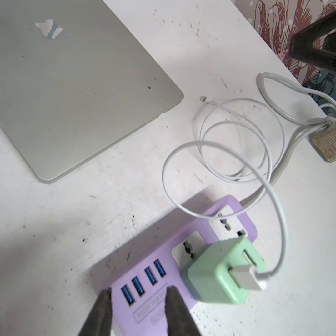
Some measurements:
> hmm, the green charger cube at (213, 279)... left of my hand or right?
right
> Tell the distance of the fingers tips to the purple power strip at (140, 334). [inches] Round it.
3 inches
> How far should I advance the hand so its fingertips are level with the green charger cube at (213, 279) in inches? Round it.
1 inch
